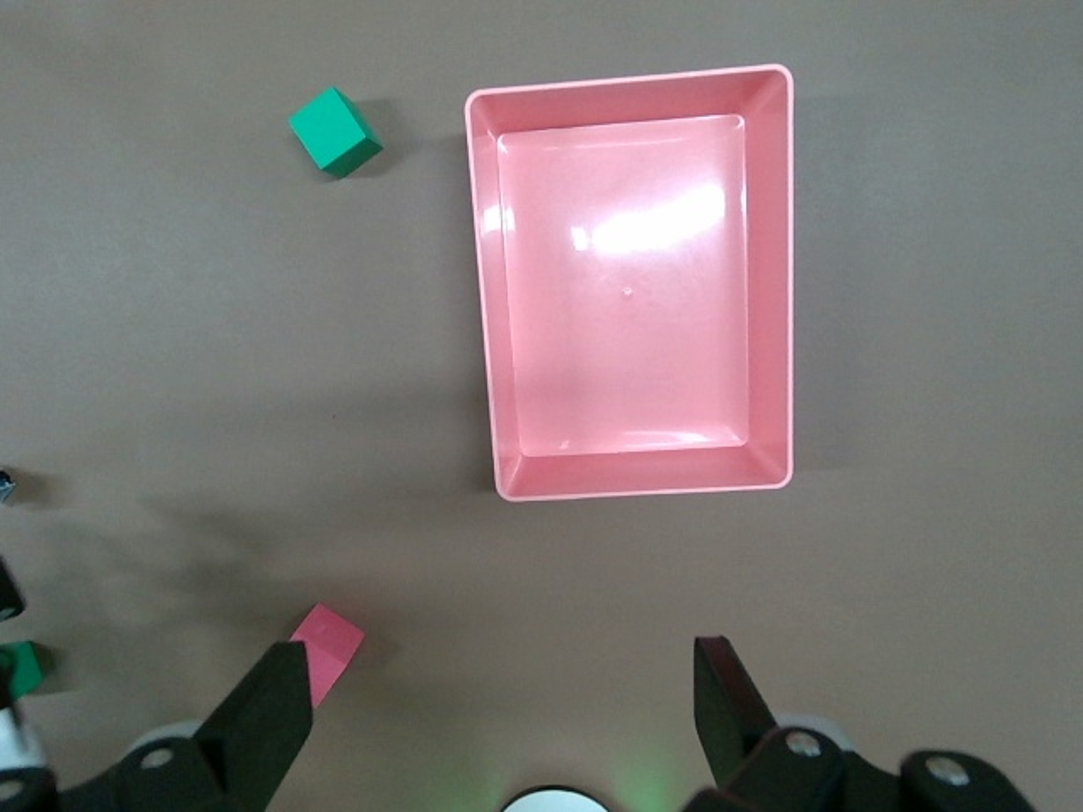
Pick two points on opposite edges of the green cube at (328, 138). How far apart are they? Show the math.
True span ≈ 5.3 cm
Endpoints: (310, 153), (361, 114)
Span in pixels = √((361 − 310)² + (153 − 114)²) = 64 px
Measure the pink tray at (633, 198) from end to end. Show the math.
True span ≈ 32.3 cm
Endpoints: (627, 79), (657, 491)
Span in pixels = √((657 − 627)² + (491 − 79)²) = 413 px
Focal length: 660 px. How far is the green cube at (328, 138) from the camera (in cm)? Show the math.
Distance = focal length × true span / span in pixels = 660 × 5.3 / 64 = 54.7 cm
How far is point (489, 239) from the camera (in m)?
0.543
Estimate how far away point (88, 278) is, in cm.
62.9
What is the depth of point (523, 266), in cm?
60.1
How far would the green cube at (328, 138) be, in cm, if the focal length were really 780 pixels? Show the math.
Distance = focal length × true span / span in pixels = 780 × 5.3 / 64 = 64.6 cm
